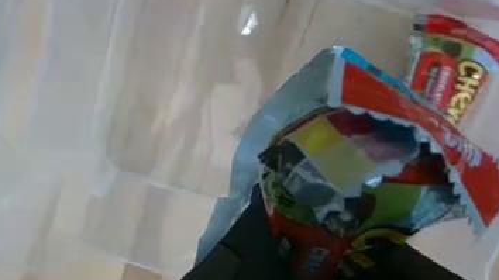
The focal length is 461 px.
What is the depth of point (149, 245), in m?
0.25
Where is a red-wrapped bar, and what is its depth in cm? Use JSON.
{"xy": [460, 54], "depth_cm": 18.0}
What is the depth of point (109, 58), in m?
0.22
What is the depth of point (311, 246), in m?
0.07
